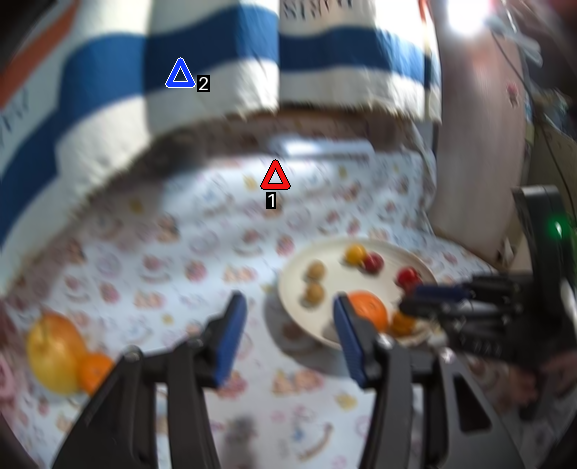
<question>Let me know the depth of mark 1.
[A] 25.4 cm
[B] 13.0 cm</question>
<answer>A</answer>
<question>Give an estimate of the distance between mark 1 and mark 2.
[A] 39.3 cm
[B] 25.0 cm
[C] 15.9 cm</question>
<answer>C</answer>
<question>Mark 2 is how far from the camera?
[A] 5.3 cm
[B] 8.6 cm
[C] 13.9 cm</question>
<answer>C</answer>
